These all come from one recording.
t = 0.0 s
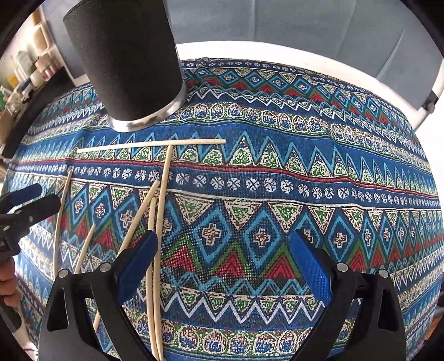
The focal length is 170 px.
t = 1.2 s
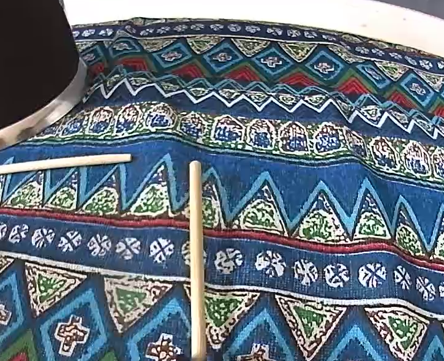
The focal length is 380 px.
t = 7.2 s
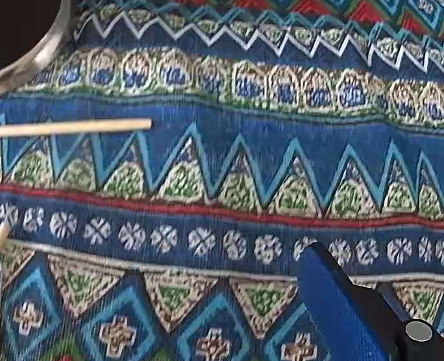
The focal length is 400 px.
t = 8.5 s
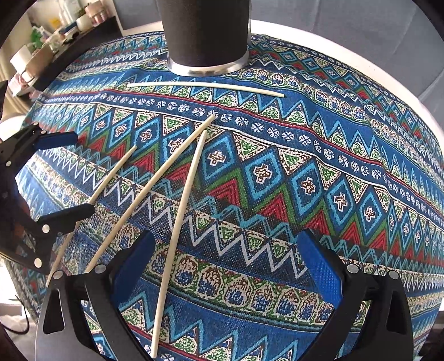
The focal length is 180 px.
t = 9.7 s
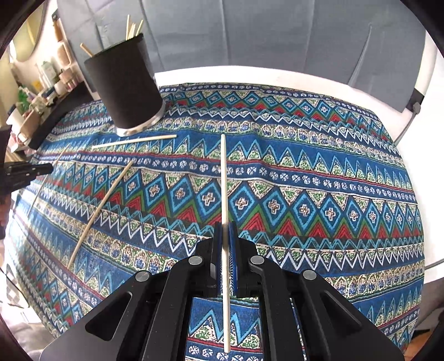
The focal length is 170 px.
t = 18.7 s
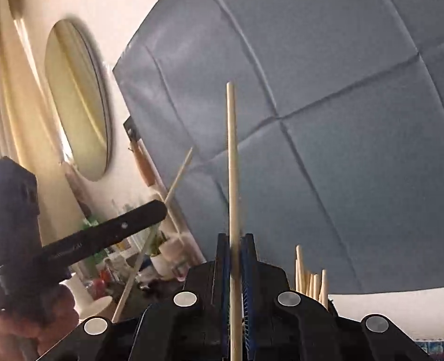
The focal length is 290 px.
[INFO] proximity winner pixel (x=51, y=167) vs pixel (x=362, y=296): Pixel (x=362, y=296)
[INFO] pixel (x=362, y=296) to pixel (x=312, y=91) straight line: 334 mm
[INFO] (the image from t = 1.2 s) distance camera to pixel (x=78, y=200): 175 mm
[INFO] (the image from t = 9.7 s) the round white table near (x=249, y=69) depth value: 374 mm
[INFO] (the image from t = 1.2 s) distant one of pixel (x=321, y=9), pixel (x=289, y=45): Pixel (x=321, y=9)
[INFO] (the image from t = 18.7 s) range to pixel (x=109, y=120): 756 mm
